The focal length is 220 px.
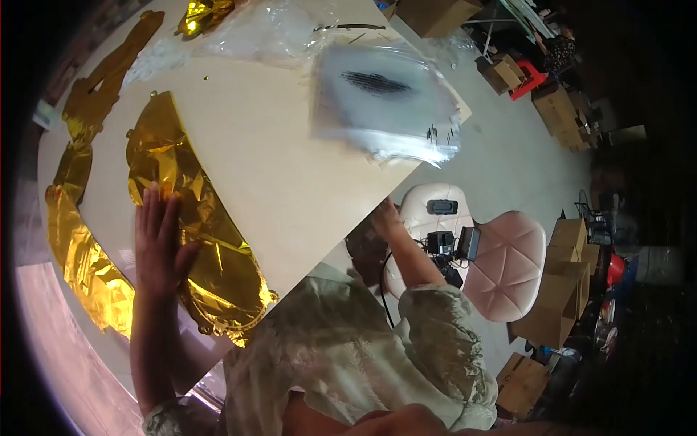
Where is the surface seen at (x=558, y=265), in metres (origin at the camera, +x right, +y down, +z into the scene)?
(2.192, 0.371, 1.653)

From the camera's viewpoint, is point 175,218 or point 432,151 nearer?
point 175,218

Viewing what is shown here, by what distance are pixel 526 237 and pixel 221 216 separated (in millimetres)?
893

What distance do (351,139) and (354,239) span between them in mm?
831

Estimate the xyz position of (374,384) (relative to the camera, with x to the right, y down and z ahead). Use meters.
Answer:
(0.020, 0.164, 0.199)

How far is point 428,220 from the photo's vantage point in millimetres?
762

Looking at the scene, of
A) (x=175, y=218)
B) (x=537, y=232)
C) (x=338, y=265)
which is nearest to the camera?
(x=175, y=218)

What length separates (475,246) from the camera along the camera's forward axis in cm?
77.9

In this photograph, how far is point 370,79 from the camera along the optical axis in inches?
12.41

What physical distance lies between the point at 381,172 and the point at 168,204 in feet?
1.062

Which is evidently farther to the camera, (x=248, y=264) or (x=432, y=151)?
(x=432, y=151)

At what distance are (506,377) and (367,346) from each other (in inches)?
92.13

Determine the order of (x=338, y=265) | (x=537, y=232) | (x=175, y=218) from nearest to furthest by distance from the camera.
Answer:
(x=175, y=218), (x=338, y=265), (x=537, y=232)

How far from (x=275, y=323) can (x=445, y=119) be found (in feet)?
1.602

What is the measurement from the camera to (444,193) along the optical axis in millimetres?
753

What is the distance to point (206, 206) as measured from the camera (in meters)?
0.255

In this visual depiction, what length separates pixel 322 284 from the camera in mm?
505

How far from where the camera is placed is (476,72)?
4.813 feet

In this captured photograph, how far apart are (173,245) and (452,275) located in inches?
32.55

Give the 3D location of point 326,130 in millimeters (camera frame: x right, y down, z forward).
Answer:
(-43, -149, 305)

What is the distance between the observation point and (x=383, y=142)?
0.320 m

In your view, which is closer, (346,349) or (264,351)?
(346,349)

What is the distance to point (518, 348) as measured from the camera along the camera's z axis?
5.681 ft
